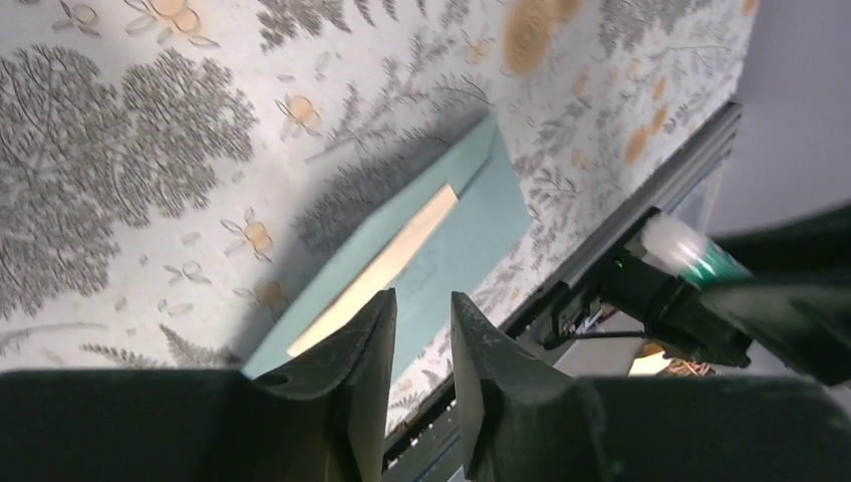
How far to the side of the end effector does the envelope at (480, 231) lie? Answer in centimeters.
Answer: Right 4.1 centimetres.
Please estimate how far the envelope at (480, 231) lies ahead of the gripper tips along its pointing axis. Answer in centimeters.
Answer: About 13.1 centimetres.
